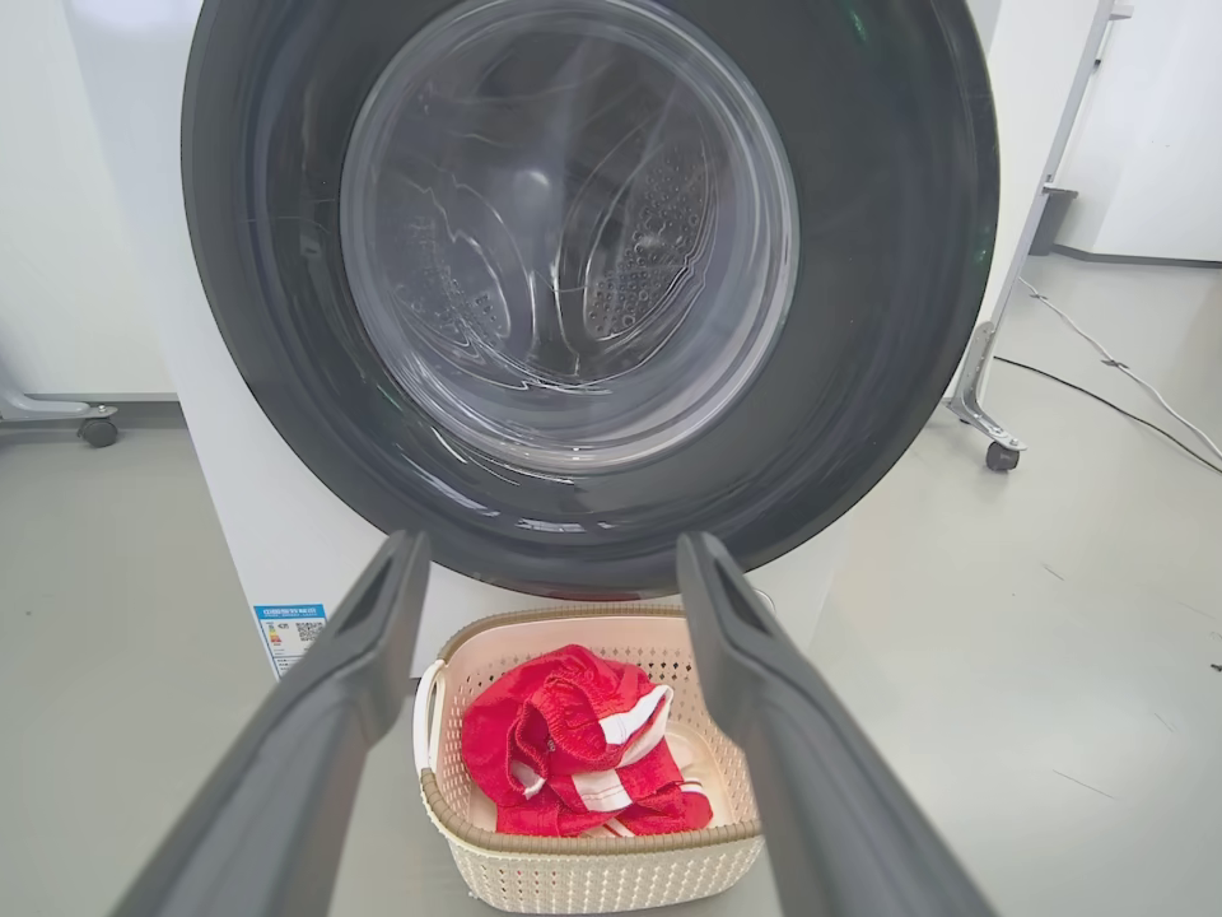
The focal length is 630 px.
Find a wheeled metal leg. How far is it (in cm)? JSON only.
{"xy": [1007, 447], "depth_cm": 110.4}
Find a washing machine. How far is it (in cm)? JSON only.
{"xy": [567, 240], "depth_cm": 45.9}
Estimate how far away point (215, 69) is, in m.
0.347
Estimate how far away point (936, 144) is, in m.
0.288
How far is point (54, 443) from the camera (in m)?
1.118
